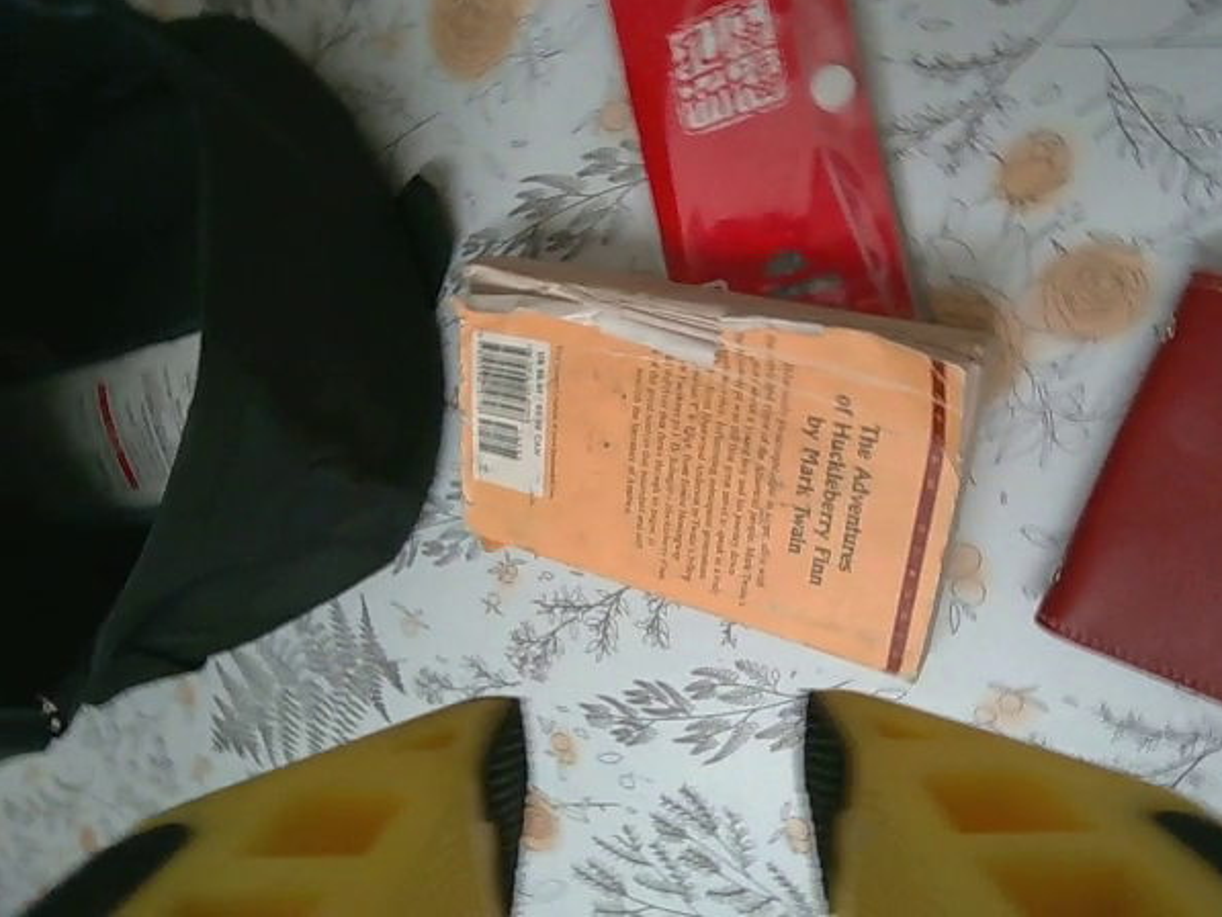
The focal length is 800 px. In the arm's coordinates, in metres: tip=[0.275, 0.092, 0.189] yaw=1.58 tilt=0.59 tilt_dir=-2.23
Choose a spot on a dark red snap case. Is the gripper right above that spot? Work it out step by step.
Dark red snap case: pixel (1202, 510)
Spot straight below the gripper: (909, 504)
Gap right in the picture: about 0.072 m
Gap up in the picture: about 0.002 m
Picture right, in the arm's axes = (cos(yaw), sin(yaw)) = (cos(1.58), sin(1.58)) = (-0.009, 1.000)
Picture up, in the arm's axes = (-sin(yaw), cos(yaw)) = (-1.000, -0.009)
Move = gap right * picture right + gap up * picture up = 0.072 * (-0.009, 1.000) + 0.002 * (-1.000, -0.009) = (-0.003, 0.072) m
New position = tip + move = (0.275, 0.092) + (-0.003, 0.072) = (0.272, 0.164) m
Length of the move = sqrt((-0.003)^2 + 0.072^2) = 0.072 m
Lined up (within 0.02 m)? 0.072 >= 0.02, so no
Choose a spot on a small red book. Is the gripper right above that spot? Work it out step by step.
Small red book: pixel (752, 107)
Spot straight below the gripper: (909, 504)
Gap right in the picture: about -0.051 m
Gap up in the picture: about 0.122 m
Picture right, in the arm's axes = (cos(yaw), sin(yaw)) = (cos(1.58), sin(1.58)) = (-0.009, 1.000)
Picture up, in the arm's axes = (-sin(yaw), cos(yaw)) = (-1.000, -0.009)
Move = gap right * picture right + gap up * picture up = -0.051 * (-0.009, 1.000) + 0.122 * (-1.000, -0.009) = (-0.122, -0.052) m
New position = tip + move = (0.275, 0.092) + (-0.122, -0.052) = (0.153, 0.040) m
Length of the move = sqrt((-0.122)^2 + (-0.052)^2) = 0.133 m
Lined up (within 0.02 m)? 0.133 >= 0.02, so no
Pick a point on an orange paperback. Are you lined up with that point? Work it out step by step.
Orange paperback: pixel (711, 490)
Spot straight below the gripper: (909, 504)
Gap right in the picture: about -0.063 m
Gap up in the picture: about 0.001 m
Picture right, in the arm's axes = (cos(yaw), sin(yaw)) = (cos(1.58), sin(1.58)) = (-0.009, 1.000)
Picture up, in the arm's axes = (-sin(yaw), cos(yaw)) = (-1.000, -0.009)
Move = gap right * picture right + gap up * picture up = -0.063 * (-0.009, 1.000) + 0.001 * (-1.000, -0.009) = (0.000, -0.063) m
New position = tip + move = (0.275, 0.092) + (0.000, -0.063) = (0.275, 0.029) m
Length of the move = sqrt(0.000^2 + (-0.063)^2) = 0.063 m
Lined up (within 0.02 m)? 0.063 >= 0.02, so no
